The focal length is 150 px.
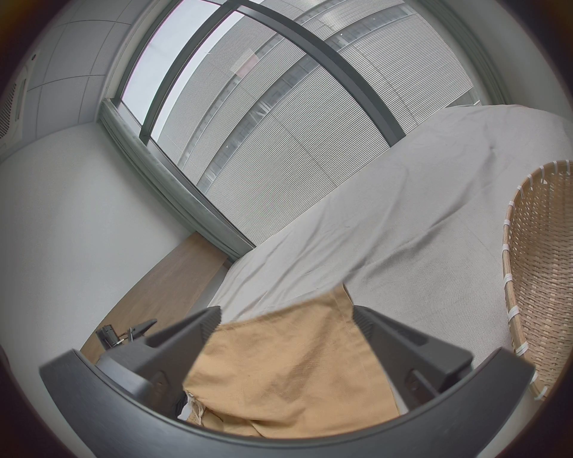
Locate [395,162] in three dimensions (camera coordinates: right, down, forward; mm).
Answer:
(468, -289, 541)

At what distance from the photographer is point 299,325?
0.314 metres

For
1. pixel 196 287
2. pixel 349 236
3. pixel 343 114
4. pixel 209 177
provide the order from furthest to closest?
pixel 209 177, pixel 196 287, pixel 343 114, pixel 349 236

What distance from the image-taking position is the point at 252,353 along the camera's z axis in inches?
13.28

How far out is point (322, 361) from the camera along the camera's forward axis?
0.210 meters

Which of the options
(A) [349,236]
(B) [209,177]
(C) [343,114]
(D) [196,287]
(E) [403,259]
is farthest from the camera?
(B) [209,177]

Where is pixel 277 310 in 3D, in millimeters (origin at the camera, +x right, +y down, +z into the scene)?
(-23, 231, 414)

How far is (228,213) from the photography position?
132.8 centimetres

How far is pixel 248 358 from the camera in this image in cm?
33.0

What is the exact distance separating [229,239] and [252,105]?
3.464ft

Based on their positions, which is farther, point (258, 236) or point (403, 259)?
point (258, 236)

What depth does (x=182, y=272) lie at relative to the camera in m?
1.016

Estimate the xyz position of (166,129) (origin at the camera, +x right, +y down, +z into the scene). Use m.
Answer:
(-1.103, -0.935, 1.048)

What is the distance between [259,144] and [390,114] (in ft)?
2.838

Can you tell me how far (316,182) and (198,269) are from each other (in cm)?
112.9

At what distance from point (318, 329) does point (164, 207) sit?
160.0 centimetres

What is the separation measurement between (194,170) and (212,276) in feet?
3.098

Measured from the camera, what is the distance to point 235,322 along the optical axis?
52.5cm

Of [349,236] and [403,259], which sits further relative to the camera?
[349,236]

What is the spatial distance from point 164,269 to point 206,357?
2.671 ft

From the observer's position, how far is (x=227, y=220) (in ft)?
4.427

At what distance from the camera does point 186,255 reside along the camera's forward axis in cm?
111.8

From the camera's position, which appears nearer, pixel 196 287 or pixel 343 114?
pixel 343 114
